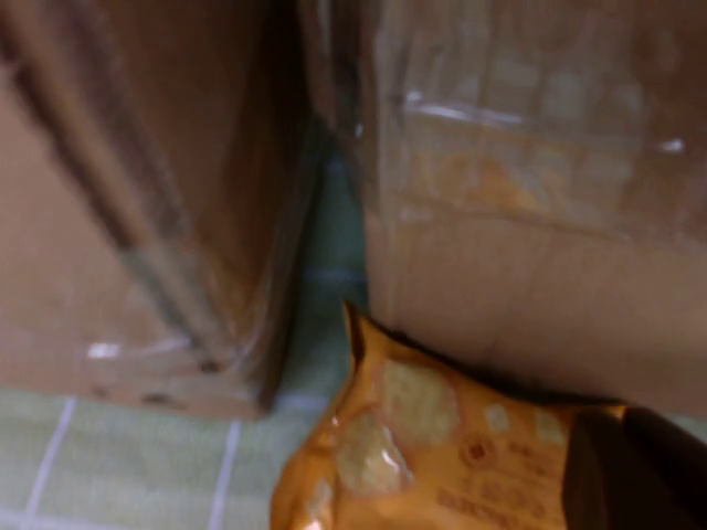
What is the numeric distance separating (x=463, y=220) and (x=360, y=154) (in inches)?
1.02

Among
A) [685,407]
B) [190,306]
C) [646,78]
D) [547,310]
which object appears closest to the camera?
[646,78]

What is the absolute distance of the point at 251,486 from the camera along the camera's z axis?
0.191 metres

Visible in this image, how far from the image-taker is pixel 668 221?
113 mm

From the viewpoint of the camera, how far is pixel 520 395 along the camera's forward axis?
19.5 cm

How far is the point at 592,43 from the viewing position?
82mm

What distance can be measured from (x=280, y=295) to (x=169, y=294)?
52 millimetres

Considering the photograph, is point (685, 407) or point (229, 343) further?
point (685, 407)

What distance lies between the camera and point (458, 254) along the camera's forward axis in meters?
0.142

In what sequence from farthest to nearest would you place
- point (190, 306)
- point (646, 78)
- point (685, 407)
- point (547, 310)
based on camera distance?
1. point (685, 407)
2. point (547, 310)
3. point (190, 306)
4. point (646, 78)

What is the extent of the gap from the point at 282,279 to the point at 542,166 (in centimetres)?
9.0

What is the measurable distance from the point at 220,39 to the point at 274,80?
0.125ft

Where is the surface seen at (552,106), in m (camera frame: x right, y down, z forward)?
(0.027, -0.024, 0.091)

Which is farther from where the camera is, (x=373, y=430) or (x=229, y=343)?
(x=373, y=430)

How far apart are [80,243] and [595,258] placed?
0.095m

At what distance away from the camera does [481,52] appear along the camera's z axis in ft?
0.279

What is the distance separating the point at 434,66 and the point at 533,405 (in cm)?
11.4

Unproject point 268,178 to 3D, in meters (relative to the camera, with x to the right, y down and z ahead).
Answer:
(-0.018, -0.022, 0.145)

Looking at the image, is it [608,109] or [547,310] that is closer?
[608,109]

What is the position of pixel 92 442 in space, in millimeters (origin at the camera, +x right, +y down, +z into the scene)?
(-76, 47, 198)

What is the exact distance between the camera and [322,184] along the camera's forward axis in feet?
0.744

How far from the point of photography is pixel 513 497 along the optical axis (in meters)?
0.165

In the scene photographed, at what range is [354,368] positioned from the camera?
17.8 centimetres
